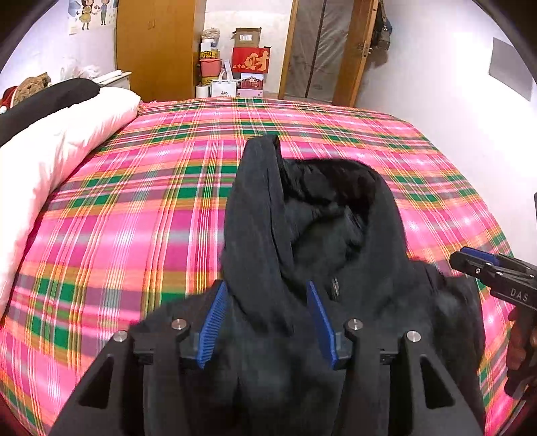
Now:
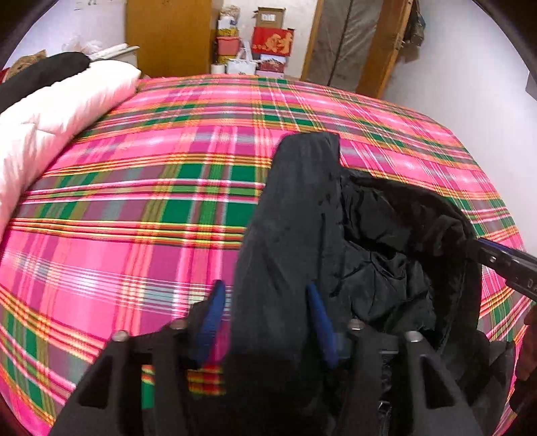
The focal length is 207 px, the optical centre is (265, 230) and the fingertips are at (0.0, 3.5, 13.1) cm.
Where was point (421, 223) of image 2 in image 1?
[342, 179]
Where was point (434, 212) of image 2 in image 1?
[348, 171]
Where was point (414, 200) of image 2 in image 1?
[335, 166]
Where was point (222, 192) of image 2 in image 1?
[216, 181]
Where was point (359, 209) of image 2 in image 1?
[302, 180]
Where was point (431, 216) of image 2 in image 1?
[348, 173]
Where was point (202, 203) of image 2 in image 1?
[203, 187]
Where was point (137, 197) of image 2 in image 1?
[157, 188]
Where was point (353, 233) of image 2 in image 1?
[301, 195]
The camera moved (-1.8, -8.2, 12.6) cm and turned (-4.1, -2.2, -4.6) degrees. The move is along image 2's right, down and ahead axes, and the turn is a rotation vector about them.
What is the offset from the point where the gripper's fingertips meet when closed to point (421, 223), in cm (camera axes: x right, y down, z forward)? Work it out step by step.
In image 1: (342, 179)
Lens distortion: too large to triangulate
Estimated depth: about 15.7 cm
Right of the camera: about 15.0 cm
Down from the camera: about -0.6 cm
From the fingertips = (right, down, depth) - fingertips = (15.0, -0.6, 15.7) - (0.0, 3.5, 13.1) = (15.0, -4.1, 2.6) cm
Is that point where the fingertips would close? no
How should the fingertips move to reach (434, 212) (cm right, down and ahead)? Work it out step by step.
In image 1: (348, 171)
Lens distortion: too large to triangulate
Estimated depth: about 14.6 cm
Right of the camera: about 16.0 cm
Down from the camera: about -1.7 cm
From the fingertips = (right, down, depth) - fingertips = (16.0, -1.7, 14.6) - (0.0, 3.5, 13.1) = (16.0, -5.2, 1.5) cm
Is that point where the fingertips would close? no
